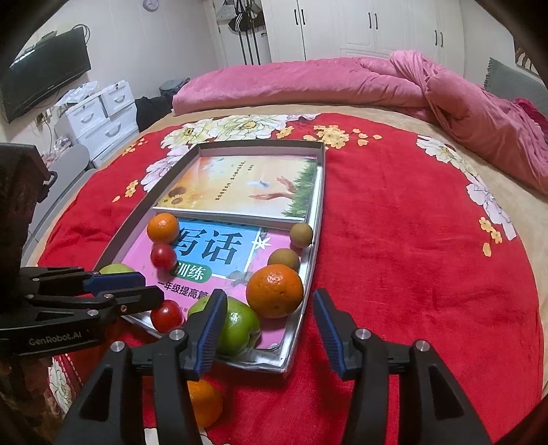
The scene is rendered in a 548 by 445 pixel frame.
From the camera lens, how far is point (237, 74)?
0.604 meters

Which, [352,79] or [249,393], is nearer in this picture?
[249,393]

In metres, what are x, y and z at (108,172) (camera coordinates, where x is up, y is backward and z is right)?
(0.172, -0.396, -0.419)

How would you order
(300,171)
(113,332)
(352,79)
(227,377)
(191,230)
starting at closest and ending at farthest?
(227,377) → (113,332) → (191,230) → (300,171) → (352,79)

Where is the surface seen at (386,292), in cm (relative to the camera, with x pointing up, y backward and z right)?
(-4.5, -15.7, 9.8)

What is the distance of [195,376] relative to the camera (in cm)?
6.0

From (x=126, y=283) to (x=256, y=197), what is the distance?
16.9cm

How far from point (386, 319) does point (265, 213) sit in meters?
0.156

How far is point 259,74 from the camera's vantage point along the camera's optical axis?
0.577 m

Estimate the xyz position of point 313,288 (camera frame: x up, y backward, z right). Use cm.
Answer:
(-4.1, -17.1, 3.5)

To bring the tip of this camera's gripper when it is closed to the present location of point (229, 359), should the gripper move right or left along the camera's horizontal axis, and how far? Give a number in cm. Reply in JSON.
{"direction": "left", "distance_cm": 2.9}

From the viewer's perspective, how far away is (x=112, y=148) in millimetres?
1021

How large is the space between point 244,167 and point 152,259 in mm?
186

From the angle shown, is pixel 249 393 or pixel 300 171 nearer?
pixel 249 393

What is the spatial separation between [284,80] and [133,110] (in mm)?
1287

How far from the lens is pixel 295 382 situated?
0.125m

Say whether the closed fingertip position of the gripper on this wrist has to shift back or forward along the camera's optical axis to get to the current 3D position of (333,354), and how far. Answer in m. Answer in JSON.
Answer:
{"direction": "back", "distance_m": 0.056}

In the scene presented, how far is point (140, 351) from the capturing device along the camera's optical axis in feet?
0.216

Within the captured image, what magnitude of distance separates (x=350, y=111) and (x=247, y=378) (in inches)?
24.19

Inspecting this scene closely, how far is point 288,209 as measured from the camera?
220mm

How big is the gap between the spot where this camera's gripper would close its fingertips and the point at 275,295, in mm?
9

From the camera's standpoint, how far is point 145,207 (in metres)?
0.249

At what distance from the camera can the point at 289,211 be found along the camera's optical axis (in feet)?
0.717

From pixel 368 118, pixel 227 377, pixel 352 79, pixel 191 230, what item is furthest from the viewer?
pixel 352 79

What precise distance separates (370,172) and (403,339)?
0.710 ft

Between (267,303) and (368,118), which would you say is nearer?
(267,303)

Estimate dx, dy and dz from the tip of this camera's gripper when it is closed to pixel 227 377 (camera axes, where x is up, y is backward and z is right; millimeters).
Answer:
(-69, -4, -35)
